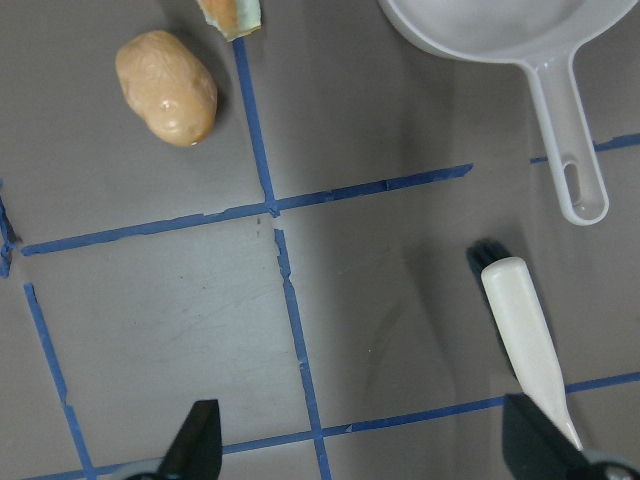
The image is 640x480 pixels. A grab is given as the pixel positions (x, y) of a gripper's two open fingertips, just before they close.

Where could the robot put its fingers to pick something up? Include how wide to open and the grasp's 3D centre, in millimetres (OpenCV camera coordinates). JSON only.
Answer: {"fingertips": [[487, 347], [549, 323]], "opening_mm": 60, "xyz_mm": [180, 86, 427]}

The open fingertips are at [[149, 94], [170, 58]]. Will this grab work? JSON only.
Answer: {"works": false, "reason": "too_narrow"}

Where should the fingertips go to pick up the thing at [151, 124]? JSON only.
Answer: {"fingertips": [[135, 124], [211, 54]]}

